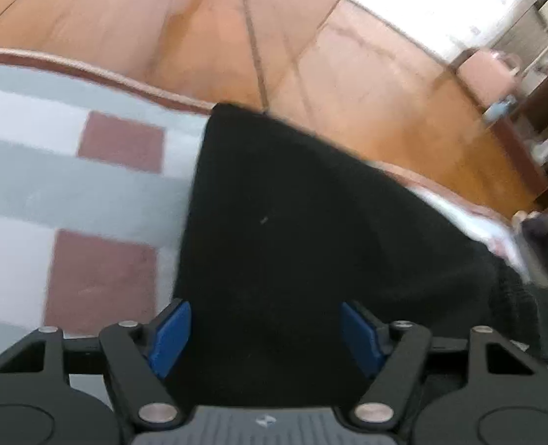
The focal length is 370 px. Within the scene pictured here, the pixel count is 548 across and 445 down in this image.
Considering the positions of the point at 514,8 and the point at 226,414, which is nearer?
the point at 226,414

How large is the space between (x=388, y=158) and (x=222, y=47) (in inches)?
11.91

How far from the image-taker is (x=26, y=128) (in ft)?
0.78

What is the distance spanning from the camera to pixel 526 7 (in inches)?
46.76

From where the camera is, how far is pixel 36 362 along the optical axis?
2.98 inches

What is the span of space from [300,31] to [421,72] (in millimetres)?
615

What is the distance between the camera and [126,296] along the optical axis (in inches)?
8.74

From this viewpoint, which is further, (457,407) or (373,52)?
(373,52)

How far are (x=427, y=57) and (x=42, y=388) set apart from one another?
5.469ft

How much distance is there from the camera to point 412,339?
9.2cm

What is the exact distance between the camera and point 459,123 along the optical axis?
38.70 inches

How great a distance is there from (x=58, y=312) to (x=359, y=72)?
0.71 m

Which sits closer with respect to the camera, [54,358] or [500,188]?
[54,358]

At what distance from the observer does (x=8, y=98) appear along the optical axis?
0.24 metres

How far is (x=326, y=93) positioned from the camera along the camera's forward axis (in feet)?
1.84

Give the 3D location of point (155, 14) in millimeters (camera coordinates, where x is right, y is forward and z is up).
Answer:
(-169, 450, 303)

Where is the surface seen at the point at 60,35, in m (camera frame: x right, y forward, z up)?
(-0.244, 0.330, 0.217)

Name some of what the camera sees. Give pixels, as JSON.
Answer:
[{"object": "black garment", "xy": [309, 221]}]
